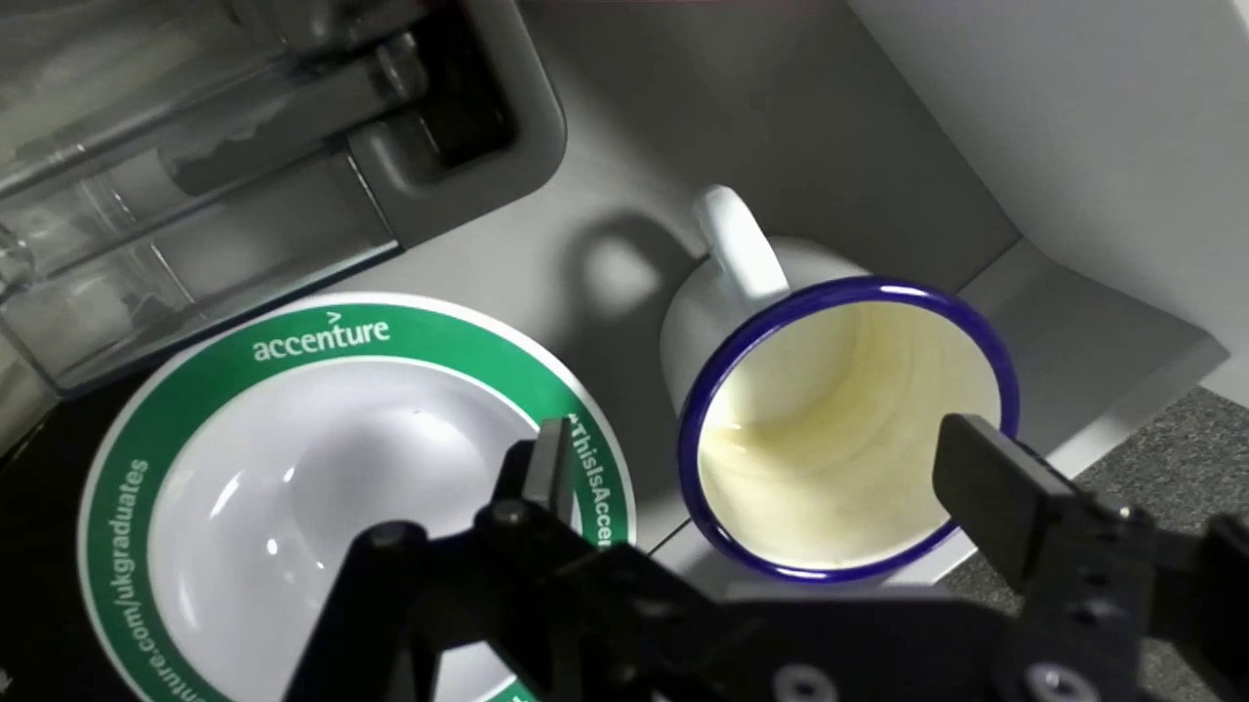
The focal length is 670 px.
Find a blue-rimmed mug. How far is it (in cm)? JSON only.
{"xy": [828, 429], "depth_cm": 24.6}
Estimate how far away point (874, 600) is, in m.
0.087
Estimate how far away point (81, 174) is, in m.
0.150
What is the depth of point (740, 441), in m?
0.257
